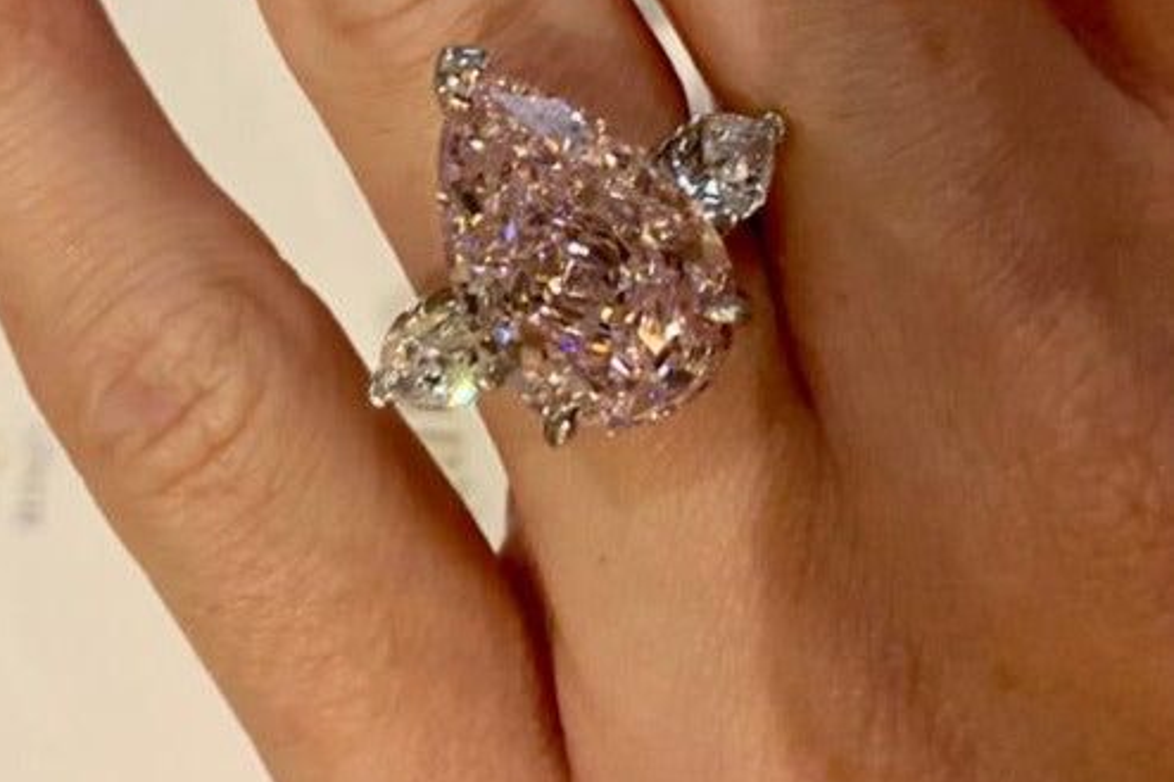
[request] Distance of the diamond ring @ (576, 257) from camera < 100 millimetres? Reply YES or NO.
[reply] NO
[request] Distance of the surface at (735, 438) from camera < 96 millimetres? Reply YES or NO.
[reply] NO
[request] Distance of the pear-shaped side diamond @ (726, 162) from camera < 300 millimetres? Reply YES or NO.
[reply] YES
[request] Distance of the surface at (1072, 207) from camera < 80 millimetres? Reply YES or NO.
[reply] NO
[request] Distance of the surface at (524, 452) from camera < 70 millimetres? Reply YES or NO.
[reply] NO
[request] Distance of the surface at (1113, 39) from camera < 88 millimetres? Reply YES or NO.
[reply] NO
